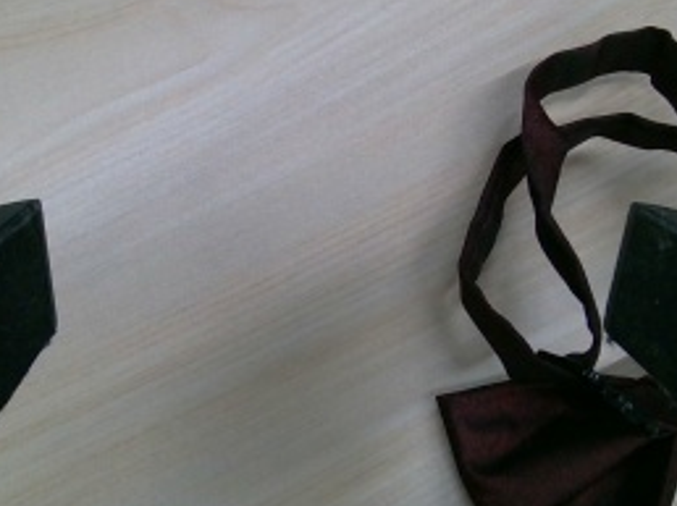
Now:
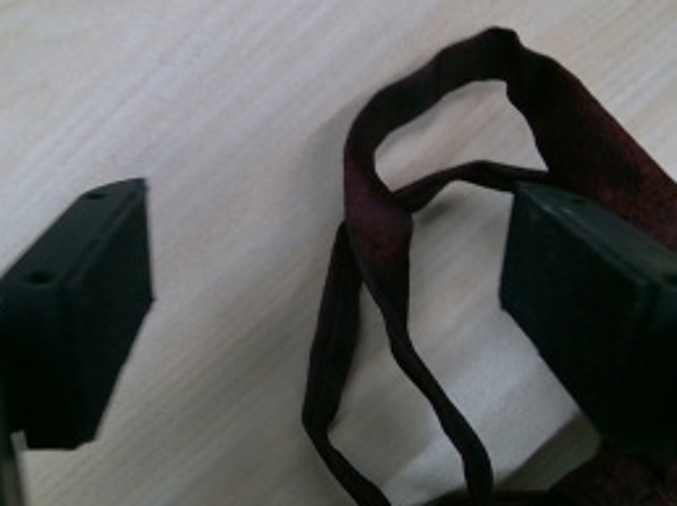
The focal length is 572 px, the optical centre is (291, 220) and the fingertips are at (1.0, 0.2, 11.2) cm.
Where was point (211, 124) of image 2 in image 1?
[411, 59]
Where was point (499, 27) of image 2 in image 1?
[656, 27]
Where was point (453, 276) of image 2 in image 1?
[579, 211]
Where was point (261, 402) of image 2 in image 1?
[417, 264]
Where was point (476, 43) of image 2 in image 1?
[635, 36]
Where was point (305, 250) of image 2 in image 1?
[469, 164]
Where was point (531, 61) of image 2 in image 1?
out of view
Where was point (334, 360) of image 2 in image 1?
[483, 244]
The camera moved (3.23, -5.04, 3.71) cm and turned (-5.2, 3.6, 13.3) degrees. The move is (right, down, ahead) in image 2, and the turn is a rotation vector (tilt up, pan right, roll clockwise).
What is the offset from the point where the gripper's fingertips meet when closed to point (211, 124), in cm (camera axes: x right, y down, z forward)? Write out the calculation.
In image 1: (411, 59)
Lens distortion: small
With the camera's turn undone = (411, 59) rotated by (5.2, -3.6, -13.3) degrees = (330, -16)
Disparity in y = -16 - 124 = -140 px
Pixels from centre = -16 - 220 = -236 px
Depth = (focal length × move down - pixels from centre × move ahead) / disparity = (572 × (-5.04) - (-236) × 3.71) / (-140) = (-2882.88 - (-875.56)) / (-140) = -2007.32 / (-140) = 14.3 cm
Right of the camera = (x - centre x) × depth / focal length = (211 - 291) × 14.3 / 572 = -2.0 cm
Down from the camera = (y - centre y) × depth / focal length = (124 - 220) × 14.3 / 572 = -2.4 cm
Offset = (right, down, depth) - fingertips = (-2.0, -2.4, 14.3) - (1.0, 0.2, 11.2) = (-3.0, -2.6, 3.1) cm
Between the fingers? no
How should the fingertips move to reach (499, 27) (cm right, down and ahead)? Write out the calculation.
In image 1: (656, 27)
Lens distortion: small
With the camera's turn undone = (656, 27) rotated by (5.2, -3.6, -13.3) degrees = (562, -101)
Disparity in y = -101 - 27 = -128 px
Pixels from centre = -101 - 220 = -321 px
Depth = (focal length × move down - pixels from centre × move ahead) / disparity = (572 × (-5.04) - (-321) × 3.71) / (-128) = (-2882.88 - (-1190.91)) / (-128) = -1691.97 / (-128) = 13.2 cm
Right of the camera = (x - centre x) × depth / focal length = (499 - 291) × 13.2 / 572 = 4.8 cm
Down from the camera = (y - centre y) × depth / focal length = (27 - 220) × 13.2 / 572 = -4.5 cm
Offset = (right, down, depth) - fingertips = (4.8, -4.5, 13.2) - (1.0, 0.2, 11.2) = (3.8, -4.7, 2.0) cm
Between the fingers? no
